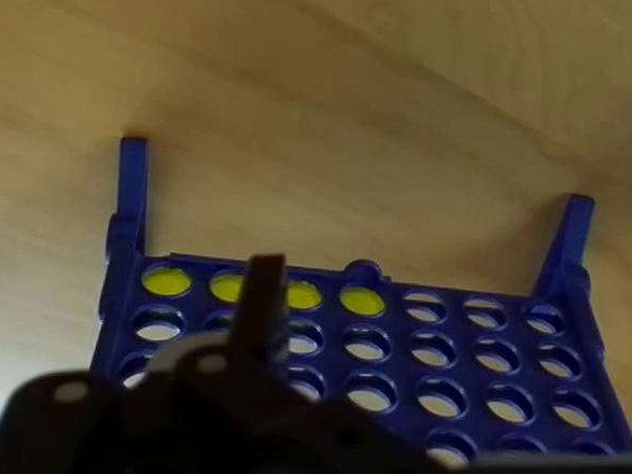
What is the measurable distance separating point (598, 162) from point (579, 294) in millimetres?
79

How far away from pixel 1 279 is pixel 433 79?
294 millimetres

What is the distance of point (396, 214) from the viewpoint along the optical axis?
1.573 ft

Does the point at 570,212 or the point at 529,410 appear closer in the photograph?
the point at 529,410

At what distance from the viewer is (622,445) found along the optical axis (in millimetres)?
378

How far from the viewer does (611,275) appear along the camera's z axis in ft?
1.681

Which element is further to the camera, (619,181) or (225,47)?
(619,181)

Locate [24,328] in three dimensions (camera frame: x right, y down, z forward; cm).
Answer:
(-19.0, 5.8, 53.0)

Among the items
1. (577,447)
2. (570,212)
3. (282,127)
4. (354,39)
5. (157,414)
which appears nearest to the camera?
(157,414)

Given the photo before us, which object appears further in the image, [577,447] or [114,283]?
[114,283]

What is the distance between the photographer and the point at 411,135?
0.443m

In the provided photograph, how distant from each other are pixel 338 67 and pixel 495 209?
137 millimetres

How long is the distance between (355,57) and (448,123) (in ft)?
0.219

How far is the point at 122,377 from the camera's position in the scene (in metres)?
0.373

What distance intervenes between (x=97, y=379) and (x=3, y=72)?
1.138ft

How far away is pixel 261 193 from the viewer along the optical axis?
0.467 meters

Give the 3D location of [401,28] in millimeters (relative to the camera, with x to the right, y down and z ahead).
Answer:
(44, -109, 402)

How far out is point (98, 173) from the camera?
456mm

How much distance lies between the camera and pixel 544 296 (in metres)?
0.491

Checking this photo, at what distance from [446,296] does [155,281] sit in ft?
0.523

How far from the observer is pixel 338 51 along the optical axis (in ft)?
1.346

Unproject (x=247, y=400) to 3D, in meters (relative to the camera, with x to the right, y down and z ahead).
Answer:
(-0.009, 0.022, 0.107)

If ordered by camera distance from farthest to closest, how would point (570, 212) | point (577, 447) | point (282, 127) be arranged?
point (570, 212) → point (282, 127) → point (577, 447)
